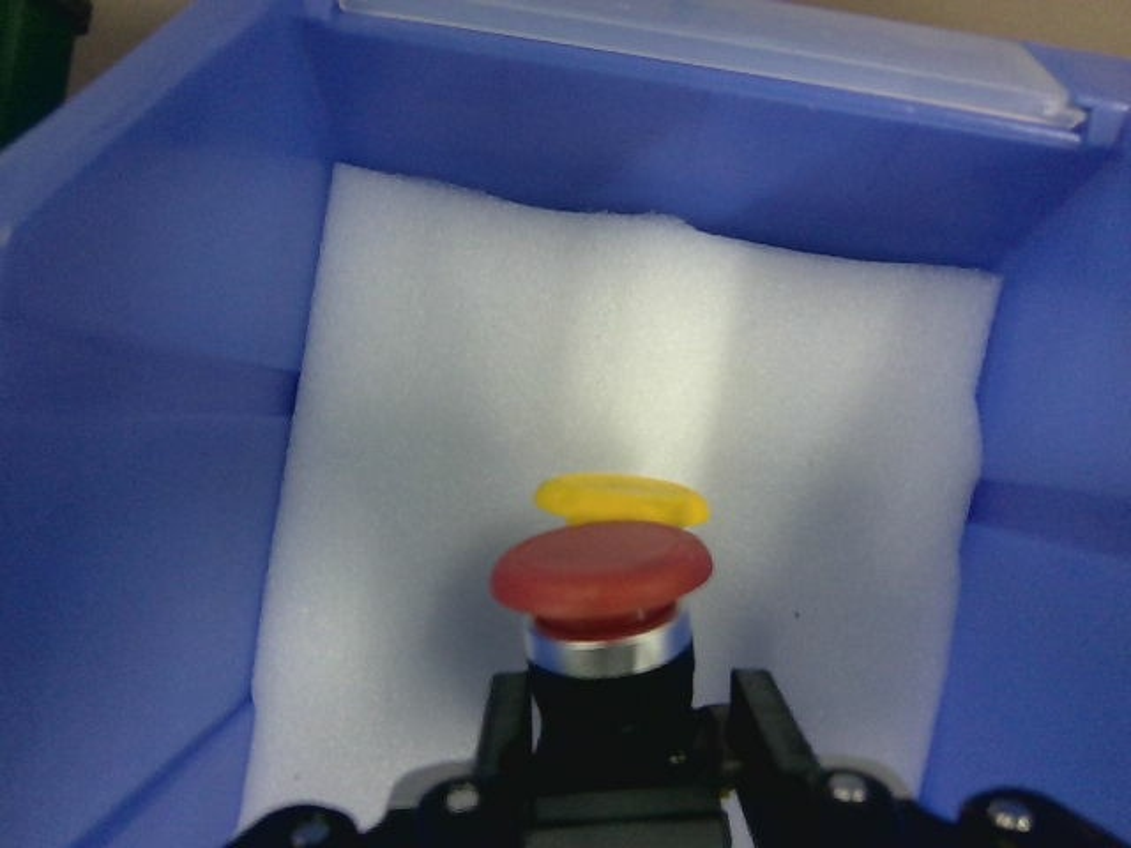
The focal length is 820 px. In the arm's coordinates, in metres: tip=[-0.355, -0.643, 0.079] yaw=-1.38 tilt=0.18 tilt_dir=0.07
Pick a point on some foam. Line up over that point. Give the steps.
Foam: pixel (500, 345)
Where the gripper would land: (629, 719)
Gap right in the image ~ -0.027 m
Gap up in the image ~ 0.082 m
Image right, in the arm's axes = (cos(yaw), sin(yaw)) = (cos(-1.38), sin(-1.38)) = (0.190, -0.982)
Image up, in the arm's axes = (-sin(yaw), cos(yaw)) = (0.982, 0.190)
Move = gap right * image right + gap up * image up = -0.027 * (0.190, -0.982) + 0.082 * (0.982, 0.190) = (0.075, 0.042) m
New position = tip + move = (-0.355, -0.643) + (0.075, 0.042) = (-0.280, -0.601) m
Length of the move = sqrt(0.075**2 + 0.042**2) = 0.086 m
Lined up to begin with (within 0.02 m)? 0.086 >= 0.02, so no
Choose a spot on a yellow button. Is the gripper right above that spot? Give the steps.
Yellow button: pixel (587, 499)
Where the gripper would land: (629, 719)
Gap right in the image ~ -0.007 m
Gap up in the image ~ 0.043 m
Image right, in the arm's axes = (cos(yaw), sin(yaw)) = (cos(-1.38), sin(-1.38)) = (0.190, -0.982)
Image up, in the arm's axes = (-sin(yaw), cos(yaw)) = (0.982, 0.190)
Move = gap right * image right + gap up * image up = -0.007 * (0.190, -0.982) + 0.043 * (0.982, 0.190) = (0.041, 0.015) m
New position = tip + move = (-0.355, -0.643) + (0.041, 0.015) = (-0.314, -0.628) m
Length of the move = sqrt(0.041**2 + 0.015**2) = 0.044 m
Lined up (within 0.02 m)? 0.044 >= 0.02, so no
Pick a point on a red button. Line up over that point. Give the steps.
Red button: pixel (594, 582)
Where the gripper would land: (629, 719)
Gap right in the image ~ -0.007 m
Gap up in the image ~ 0.028 m
Image right, in the arm's axes = (cos(yaw), sin(yaw)) = (cos(-1.38), sin(-1.38)) = (0.190, -0.982)
Image up, in the arm's axes = (-sin(yaw), cos(yaw)) = (0.982, 0.190)
Move = gap right * image right + gap up * image up = -0.007 * (0.190, -0.982) + 0.028 * (0.982, 0.190) = (0.026, 0.012) m
New position = tip + move = (-0.355, -0.643) + (0.026, 0.012) = (-0.329, -0.631) m
Length of the move = sqrt(0.026**2 + 0.012**2) = 0.029 m
Lined up to begin with (within 0.02 m)? 0.029 >= 0.02, so no
